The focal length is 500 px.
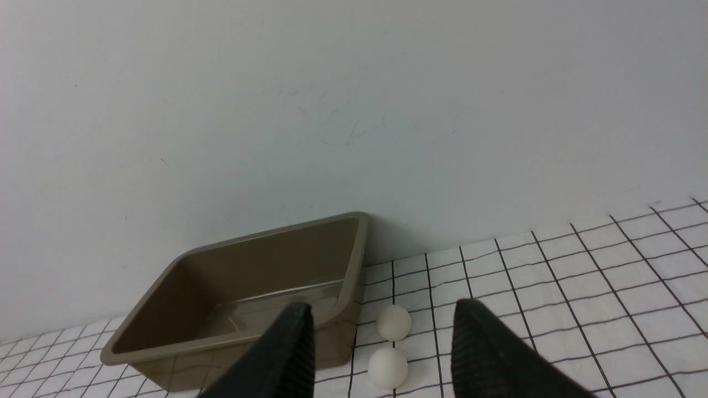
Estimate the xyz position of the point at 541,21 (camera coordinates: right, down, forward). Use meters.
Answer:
(0.188, -0.198, 0.537)

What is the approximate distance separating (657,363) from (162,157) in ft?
1.97

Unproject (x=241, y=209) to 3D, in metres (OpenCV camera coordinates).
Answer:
(-0.171, 0.002, 0.694)

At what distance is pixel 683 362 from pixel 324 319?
1.039ft

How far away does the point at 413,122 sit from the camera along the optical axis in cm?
60.6

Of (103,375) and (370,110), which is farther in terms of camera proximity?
(103,375)

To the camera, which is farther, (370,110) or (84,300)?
(84,300)

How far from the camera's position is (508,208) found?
25.65 inches

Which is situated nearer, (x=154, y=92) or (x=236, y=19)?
(x=236, y=19)

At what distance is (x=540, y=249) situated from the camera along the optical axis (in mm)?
623

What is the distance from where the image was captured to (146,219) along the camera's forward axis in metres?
0.72

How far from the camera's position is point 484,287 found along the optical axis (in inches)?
23.36

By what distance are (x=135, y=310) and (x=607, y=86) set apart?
24.27 inches

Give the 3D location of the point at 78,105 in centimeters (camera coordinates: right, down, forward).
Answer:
(-36.3, -12.9, 63.8)

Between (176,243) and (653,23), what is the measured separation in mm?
660

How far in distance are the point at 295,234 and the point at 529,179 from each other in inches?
12.33

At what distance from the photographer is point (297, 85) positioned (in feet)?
1.96

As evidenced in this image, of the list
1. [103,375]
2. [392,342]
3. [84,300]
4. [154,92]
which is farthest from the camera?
[84,300]

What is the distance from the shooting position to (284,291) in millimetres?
723

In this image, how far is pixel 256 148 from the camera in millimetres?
644

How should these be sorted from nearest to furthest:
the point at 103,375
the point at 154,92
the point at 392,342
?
the point at 392,342 → the point at 154,92 → the point at 103,375

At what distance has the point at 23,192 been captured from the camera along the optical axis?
714 millimetres

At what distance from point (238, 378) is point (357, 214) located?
0.58m
